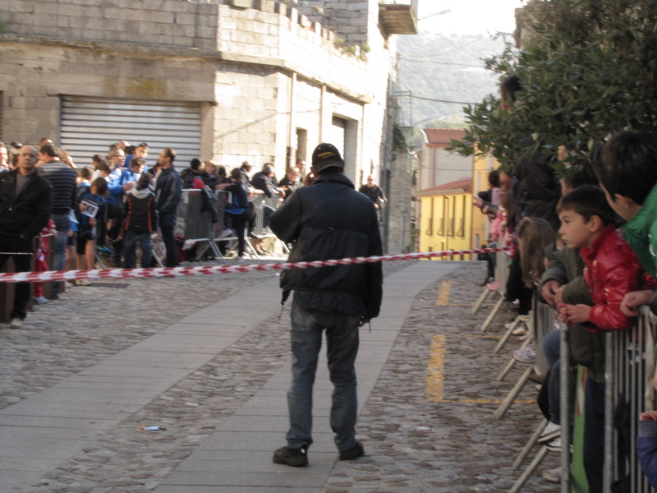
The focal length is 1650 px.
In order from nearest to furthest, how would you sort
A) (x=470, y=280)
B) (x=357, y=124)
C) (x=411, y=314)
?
(x=411, y=314)
(x=470, y=280)
(x=357, y=124)

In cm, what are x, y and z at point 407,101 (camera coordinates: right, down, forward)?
(362, -662, 7521)

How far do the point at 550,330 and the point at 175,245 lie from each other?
17.1m

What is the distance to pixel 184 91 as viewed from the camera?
3847 cm

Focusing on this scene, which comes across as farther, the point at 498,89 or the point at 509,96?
the point at 498,89

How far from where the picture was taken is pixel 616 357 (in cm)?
665

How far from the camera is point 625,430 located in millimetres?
6392

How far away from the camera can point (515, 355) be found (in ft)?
40.1

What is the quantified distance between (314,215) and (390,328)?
8991 millimetres

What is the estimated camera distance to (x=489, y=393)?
1293 cm

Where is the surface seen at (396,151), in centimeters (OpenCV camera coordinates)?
(279, -390, 6776)

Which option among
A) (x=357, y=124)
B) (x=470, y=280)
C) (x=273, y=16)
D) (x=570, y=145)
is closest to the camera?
(x=570, y=145)

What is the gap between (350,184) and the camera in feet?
33.4

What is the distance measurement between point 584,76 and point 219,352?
8.16m

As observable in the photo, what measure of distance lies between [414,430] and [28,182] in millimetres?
7753

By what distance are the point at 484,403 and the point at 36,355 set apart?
4811 millimetres

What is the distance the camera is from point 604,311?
6520 mm

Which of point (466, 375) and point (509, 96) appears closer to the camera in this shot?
point (509, 96)

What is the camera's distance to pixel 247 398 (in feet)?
41.5

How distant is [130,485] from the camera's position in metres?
8.94

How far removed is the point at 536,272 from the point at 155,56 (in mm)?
26735

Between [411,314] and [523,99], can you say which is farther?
[411,314]

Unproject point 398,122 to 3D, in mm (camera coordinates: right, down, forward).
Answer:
(2924, -5182, 68571)
